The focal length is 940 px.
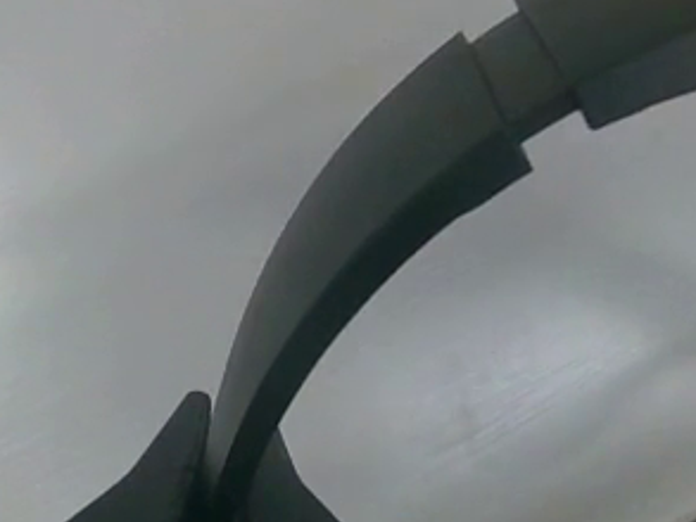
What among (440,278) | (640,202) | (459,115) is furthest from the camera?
(640,202)

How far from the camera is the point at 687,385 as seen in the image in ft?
1.637

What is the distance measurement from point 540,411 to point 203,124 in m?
0.216

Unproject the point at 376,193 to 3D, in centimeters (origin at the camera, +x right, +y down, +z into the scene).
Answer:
(0.2, -0.6, 8.6)

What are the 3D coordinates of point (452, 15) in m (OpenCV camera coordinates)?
(0.048, -0.115, 0.449)

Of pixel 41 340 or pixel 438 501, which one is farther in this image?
pixel 438 501

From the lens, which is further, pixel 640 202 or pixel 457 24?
pixel 640 202

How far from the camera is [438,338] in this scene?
0.450 m

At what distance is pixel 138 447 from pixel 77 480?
0.030 metres

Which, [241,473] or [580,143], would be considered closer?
[241,473]

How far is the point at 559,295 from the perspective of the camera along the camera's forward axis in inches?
18.57

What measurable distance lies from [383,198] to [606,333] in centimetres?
41.8

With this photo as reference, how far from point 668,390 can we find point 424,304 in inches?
5.73

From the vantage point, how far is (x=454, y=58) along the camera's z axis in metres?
0.088

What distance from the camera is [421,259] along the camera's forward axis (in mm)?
447

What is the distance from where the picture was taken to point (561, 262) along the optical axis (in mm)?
472

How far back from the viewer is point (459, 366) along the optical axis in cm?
45.4

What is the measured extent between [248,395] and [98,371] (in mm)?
319

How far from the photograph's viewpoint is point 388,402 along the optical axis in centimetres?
44.1

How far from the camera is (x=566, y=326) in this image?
18.64 inches

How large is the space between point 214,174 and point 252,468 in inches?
12.55

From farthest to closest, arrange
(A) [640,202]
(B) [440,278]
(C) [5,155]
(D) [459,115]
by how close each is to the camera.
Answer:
(A) [640,202]
(B) [440,278]
(C) [5,155]
(D) [459,115]

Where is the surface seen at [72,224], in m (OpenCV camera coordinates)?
(-0.117, -0.016, 0.390)
